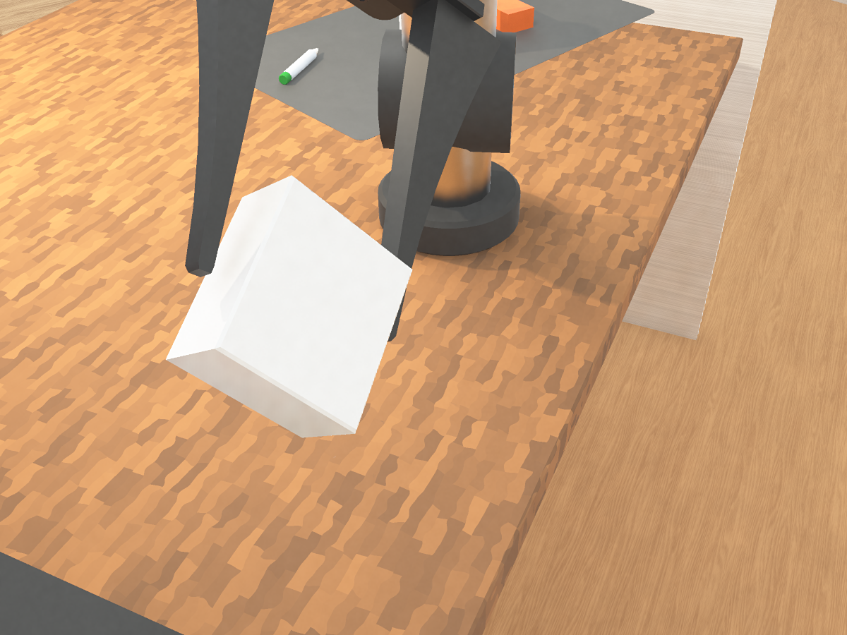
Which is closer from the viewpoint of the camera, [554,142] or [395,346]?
[395,346]

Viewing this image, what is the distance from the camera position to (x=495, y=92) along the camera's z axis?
686mm

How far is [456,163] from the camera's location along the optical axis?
738mm

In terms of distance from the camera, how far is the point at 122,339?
2.256 ft

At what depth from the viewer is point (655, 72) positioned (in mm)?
1062

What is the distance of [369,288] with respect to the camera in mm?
242

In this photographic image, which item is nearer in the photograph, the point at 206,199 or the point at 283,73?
the point at 206,199

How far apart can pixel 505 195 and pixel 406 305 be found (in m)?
0.14

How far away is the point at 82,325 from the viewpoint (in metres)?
0.70

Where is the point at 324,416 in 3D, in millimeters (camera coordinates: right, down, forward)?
(-26, 26, 228)

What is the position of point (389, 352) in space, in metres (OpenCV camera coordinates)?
(-0.026, 0.027, 0.671)

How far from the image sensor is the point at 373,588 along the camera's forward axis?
1.673 ft

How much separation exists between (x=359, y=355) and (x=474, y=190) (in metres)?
0.54

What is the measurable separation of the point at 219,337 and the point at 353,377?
0.04m

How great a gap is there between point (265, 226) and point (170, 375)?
0.46 meters

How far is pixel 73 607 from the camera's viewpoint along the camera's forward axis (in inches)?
7.76

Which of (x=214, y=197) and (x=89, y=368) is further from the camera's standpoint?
(x=89, y=368)
